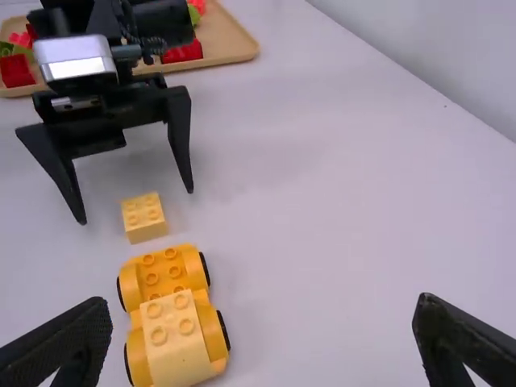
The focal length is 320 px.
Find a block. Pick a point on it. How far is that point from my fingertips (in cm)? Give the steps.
Where the fingertips would meet: pixel (261, 313), depth ≈ 9.5 cm
Block: pixel (142, 211), depth ≈ 26.3 cm
Forward = object depth − fingertip depth = 26.3 − 9.5 = 16.8 cm
Right of the fingertips ≈ -9.8 cm
Down from the fingertips ≈ -2.3 cm
Distance = √(forward² + right² + down²) = √(16.8² + (-9.8)² + (-2.3)²) = 19.6 cm
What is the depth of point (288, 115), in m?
0.398
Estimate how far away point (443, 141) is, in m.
0.377
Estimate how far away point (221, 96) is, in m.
0.423
